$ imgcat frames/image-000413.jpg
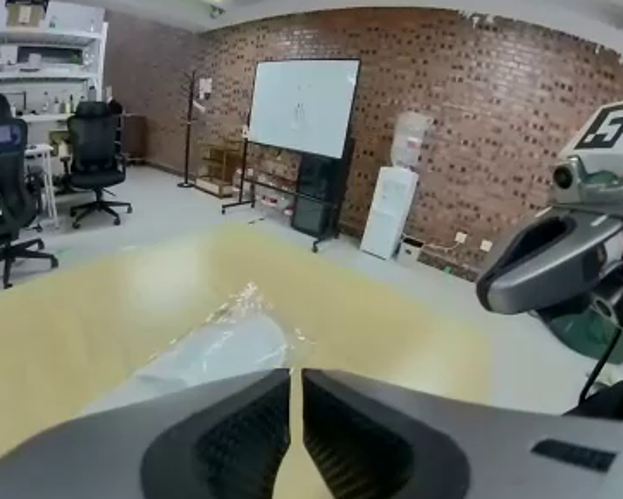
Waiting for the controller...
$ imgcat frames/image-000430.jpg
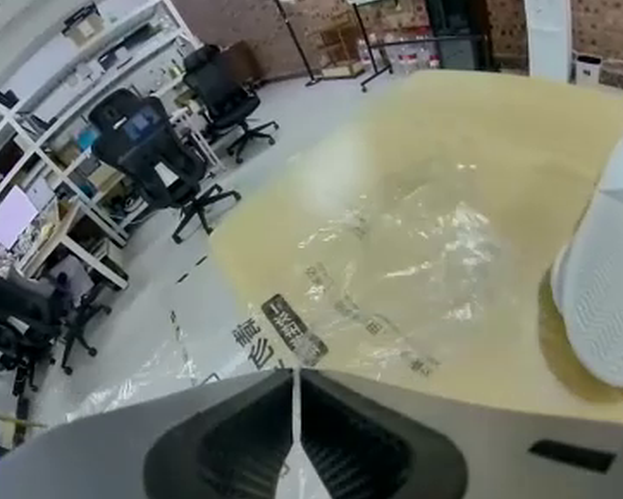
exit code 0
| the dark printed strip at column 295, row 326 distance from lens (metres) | 0.25 |
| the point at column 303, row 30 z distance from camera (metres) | 3.07 |
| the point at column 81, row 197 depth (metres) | 2.09 |
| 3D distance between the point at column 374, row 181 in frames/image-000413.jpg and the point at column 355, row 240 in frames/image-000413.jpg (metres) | 0.65 |
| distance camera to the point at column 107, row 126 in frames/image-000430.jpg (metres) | 1.14 |
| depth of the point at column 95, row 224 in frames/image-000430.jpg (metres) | 2.47 |
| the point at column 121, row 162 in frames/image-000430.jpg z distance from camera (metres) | 1.31 |
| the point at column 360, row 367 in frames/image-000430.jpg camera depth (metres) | 0.20 |
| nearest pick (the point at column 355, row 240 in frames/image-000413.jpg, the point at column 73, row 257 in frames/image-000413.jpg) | point at column 73, row 257 in frames/image-000413.jpg |
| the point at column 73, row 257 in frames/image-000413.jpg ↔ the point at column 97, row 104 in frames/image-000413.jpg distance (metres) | 1.60 |
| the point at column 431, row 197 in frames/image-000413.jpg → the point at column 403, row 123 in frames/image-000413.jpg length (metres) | 0.75 |
